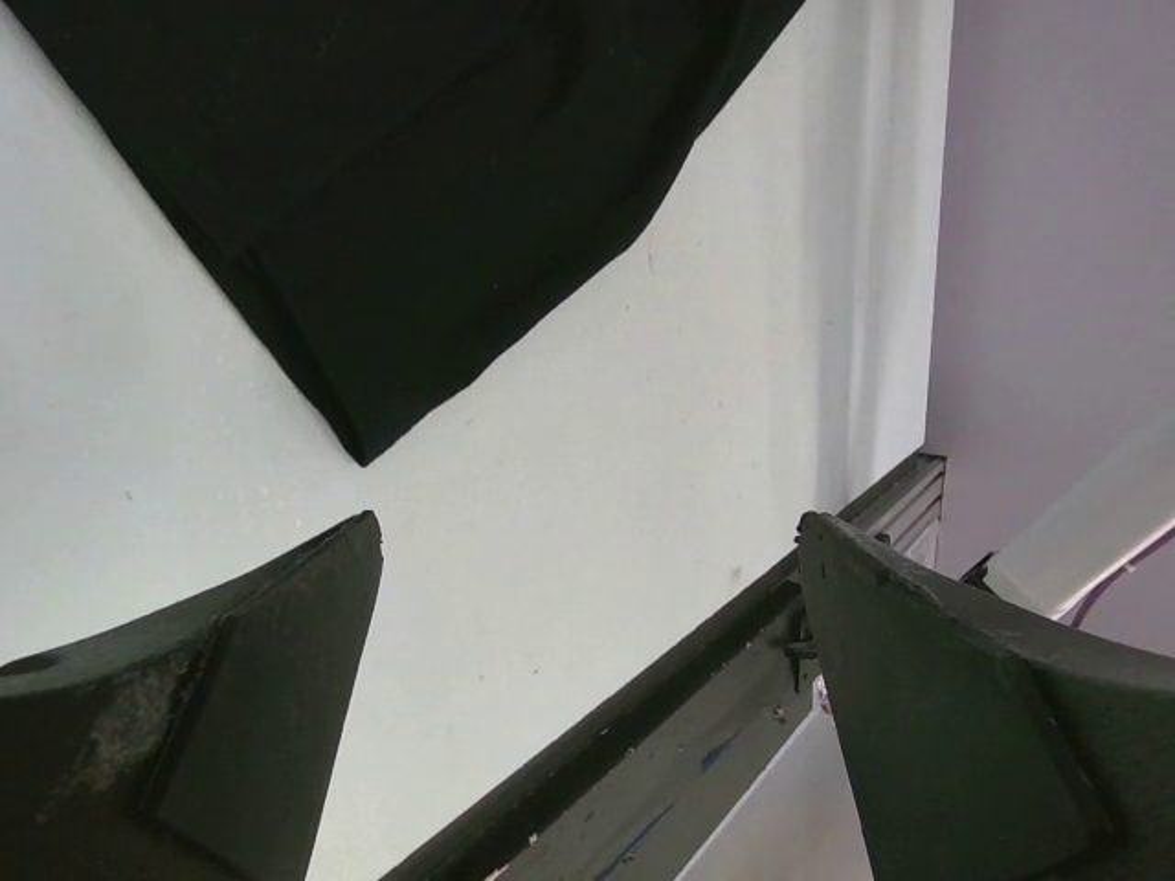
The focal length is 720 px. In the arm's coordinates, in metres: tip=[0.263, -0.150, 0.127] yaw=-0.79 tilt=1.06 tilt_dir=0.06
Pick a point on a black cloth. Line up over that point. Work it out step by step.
Black cloth: at (397, 175)
Going straight down, the gripper lands at: (301, 457)
Error right in the picture: about 0.034 m
Error up in the picture: about 0.089 m
Picture right, in the arm's axes = (cos(yaw), sin(yaw)) = (cos(-0.79), sin(-0.79)) = (0.704, -0.710)
Picture up, in the arm's axes = (-sin(yaw), cos(yaw)) = (0.710, 0.704)
Move = error right * picture right + error up * picture up = 0.034 * (0.704, -0.710) + 0.089 * (0.710, 0.704) = (0.087, 0.039) m
Goal = tip + move = (0.263, -0.150) + (0.087, 0.039) = (0.350, -0.111) m
Distance to move = sqrt(0.087^2 + 0.039^2) = 0.095 m
Lined up to begin with (within 0.02 m)? 0.095 >= 0.02, so no
